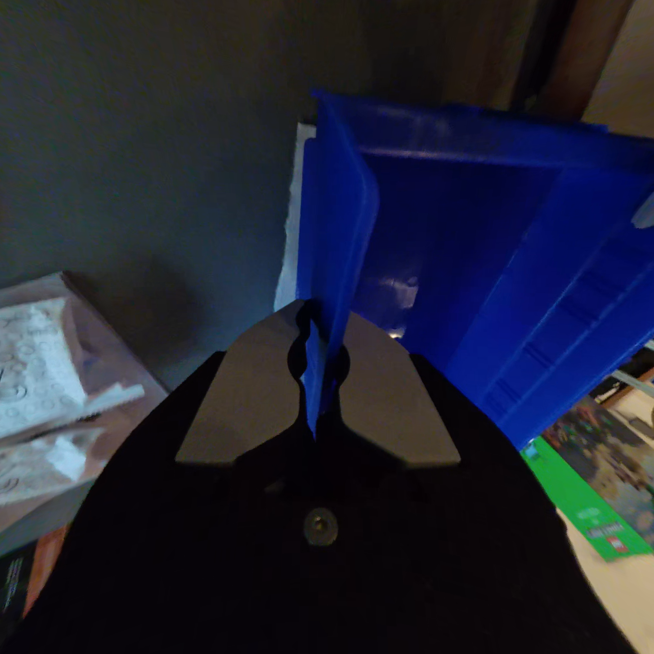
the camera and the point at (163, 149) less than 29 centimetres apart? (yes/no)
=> Yes
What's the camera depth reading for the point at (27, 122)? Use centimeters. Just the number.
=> 11.3
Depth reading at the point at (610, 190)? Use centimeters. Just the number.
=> 17.5
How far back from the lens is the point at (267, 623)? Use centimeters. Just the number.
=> 4.0
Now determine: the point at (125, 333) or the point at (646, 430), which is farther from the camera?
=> point at (646, 430)
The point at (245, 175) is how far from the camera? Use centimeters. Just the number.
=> 16.0
